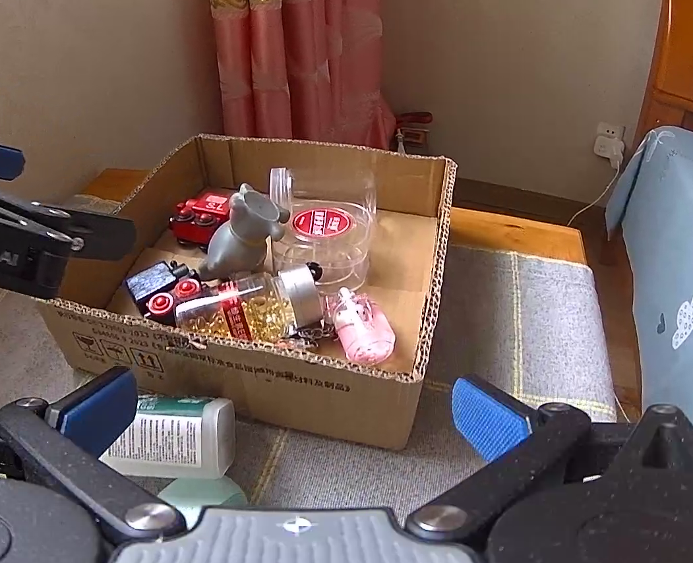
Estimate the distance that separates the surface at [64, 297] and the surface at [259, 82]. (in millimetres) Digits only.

520

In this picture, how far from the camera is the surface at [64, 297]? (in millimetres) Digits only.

306

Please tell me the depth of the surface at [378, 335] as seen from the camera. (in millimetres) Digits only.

310

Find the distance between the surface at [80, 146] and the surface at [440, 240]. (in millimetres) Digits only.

445

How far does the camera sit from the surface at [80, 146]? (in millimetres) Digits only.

514

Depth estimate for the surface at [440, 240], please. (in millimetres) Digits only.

329

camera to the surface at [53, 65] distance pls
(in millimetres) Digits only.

435

